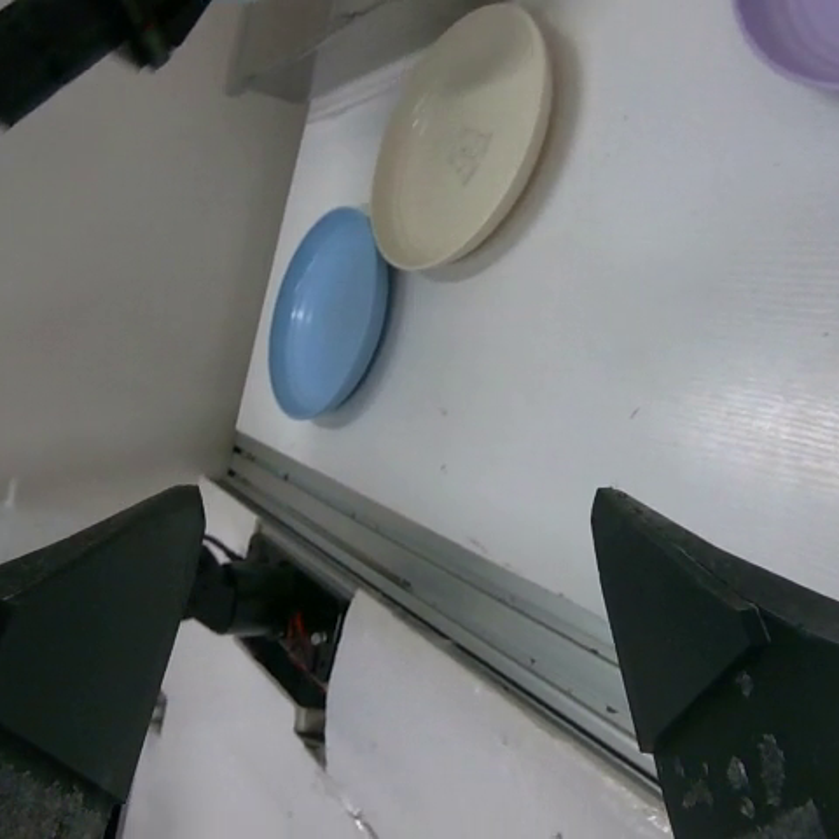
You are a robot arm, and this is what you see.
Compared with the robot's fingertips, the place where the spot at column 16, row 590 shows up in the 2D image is lower.
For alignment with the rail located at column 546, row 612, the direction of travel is right.
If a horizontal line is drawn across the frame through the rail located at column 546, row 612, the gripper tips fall above it.
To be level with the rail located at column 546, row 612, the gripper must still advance 8.4 centimetres.
